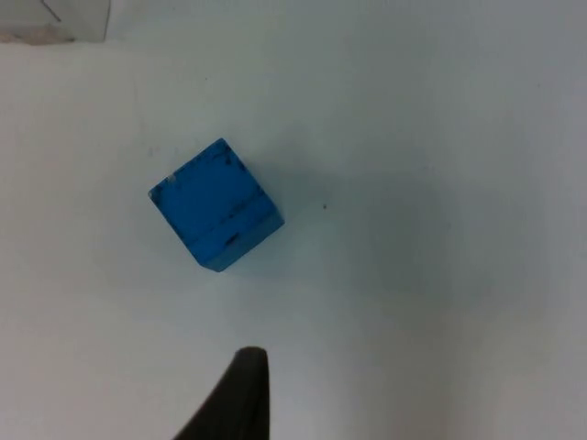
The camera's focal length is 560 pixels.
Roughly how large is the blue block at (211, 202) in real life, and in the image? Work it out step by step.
Physical span ≈ 6.1 cm
Edge pixels: (184, 165), (249, 251)
Apparent span = √((249 - 184)² + (251 - 165)²) = 108 px
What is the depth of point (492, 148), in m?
0.330
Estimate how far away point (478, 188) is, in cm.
32.7
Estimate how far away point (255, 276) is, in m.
0.328
